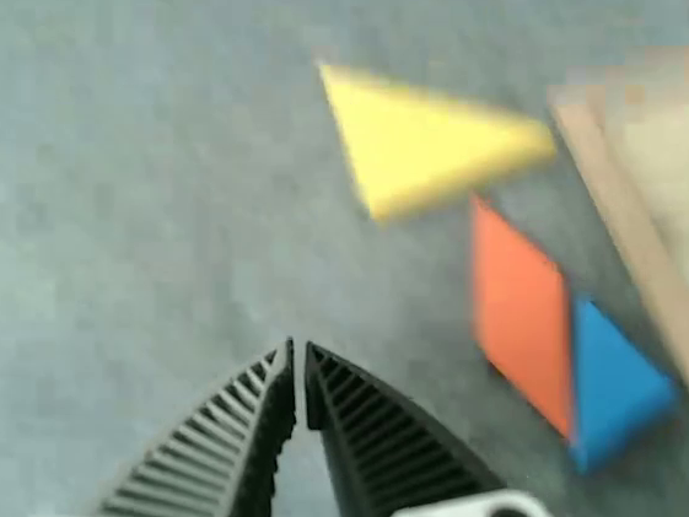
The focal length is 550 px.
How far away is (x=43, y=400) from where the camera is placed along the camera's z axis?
219 mm

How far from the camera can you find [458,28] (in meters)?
0.213

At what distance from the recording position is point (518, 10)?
0.207 m

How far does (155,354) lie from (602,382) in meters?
0.154

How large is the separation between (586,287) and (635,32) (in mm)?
92

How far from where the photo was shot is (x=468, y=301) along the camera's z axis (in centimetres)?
18.0

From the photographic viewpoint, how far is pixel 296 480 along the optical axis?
0.178m

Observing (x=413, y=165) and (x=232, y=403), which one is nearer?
(x=232, y=403)

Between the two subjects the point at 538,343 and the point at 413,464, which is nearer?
the point at 413,464

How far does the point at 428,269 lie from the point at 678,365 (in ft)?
0.254

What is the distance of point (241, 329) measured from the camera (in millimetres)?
202

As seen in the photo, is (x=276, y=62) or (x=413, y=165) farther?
(x=276, y=62)

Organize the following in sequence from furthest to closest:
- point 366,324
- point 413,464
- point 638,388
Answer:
point 366,324, point 638,388, point 413,464

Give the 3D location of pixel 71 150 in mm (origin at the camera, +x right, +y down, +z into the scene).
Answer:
(-129, -51, 265)

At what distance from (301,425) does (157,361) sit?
6.3 cm

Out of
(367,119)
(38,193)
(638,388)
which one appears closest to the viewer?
(638,388)

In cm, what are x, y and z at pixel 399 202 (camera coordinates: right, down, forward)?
(2.0, -2.0, 19.9)

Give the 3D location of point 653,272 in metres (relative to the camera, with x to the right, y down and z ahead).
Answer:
(0.089, 0.004, 0.159)

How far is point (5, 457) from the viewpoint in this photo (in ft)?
0.710

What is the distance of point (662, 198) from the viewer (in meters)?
0.170

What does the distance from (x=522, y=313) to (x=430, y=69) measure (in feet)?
0.332

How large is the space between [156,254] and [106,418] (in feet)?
0.212

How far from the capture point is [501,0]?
21.1 cm
